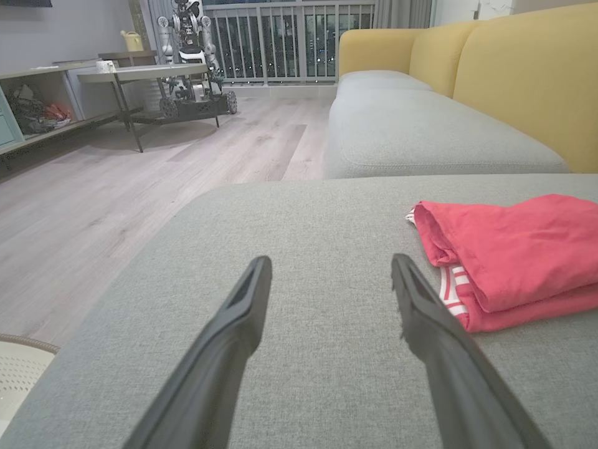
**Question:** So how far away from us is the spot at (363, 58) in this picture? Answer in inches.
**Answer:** 97.1

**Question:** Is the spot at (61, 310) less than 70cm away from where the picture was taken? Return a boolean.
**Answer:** False

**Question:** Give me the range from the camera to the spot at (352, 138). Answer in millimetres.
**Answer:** 797

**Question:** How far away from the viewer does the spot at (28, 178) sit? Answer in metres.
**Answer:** 1.783

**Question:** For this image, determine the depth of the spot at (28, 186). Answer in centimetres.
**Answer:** 166.8

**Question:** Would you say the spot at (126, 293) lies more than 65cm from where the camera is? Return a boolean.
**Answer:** False

